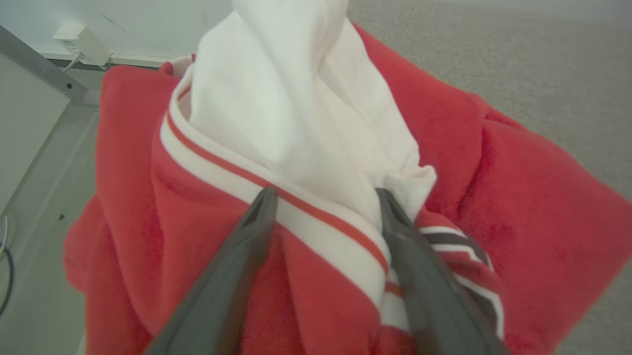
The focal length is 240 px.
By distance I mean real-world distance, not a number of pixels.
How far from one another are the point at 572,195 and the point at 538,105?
10.5 centimetres

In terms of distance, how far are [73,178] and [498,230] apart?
90.0cm

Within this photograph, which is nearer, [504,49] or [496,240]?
[496,240]

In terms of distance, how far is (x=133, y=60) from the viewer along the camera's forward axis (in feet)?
2.02

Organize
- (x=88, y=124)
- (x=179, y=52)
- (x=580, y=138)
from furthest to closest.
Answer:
(x=88, y=124) > (x=179, y=52) > (x=580, y=138)

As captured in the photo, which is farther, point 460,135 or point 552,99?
point 552,99

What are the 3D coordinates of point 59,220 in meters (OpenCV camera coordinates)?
(-0.644, 0.126, 0.574)

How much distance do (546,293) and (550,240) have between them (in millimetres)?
19

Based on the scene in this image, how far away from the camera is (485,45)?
0.20 meters

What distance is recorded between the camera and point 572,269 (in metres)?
0.08

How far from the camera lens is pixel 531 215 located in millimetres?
89

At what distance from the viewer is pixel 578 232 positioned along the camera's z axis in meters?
0.08

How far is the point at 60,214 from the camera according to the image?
1.904 ft

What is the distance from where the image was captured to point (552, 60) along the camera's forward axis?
0.18 m

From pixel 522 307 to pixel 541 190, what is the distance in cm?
4.5

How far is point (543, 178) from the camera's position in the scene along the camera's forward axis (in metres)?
0.09

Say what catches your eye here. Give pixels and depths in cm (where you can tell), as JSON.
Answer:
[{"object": "white box", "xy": [81, 44], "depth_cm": 56.6}, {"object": "garment", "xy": [519, 187], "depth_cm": 9.4}, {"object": "dark cable", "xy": [11, 275]}, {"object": "pale panel", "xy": [24, 124]}]

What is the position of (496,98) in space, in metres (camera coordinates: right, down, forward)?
(0.127, -0.050, 0.166)
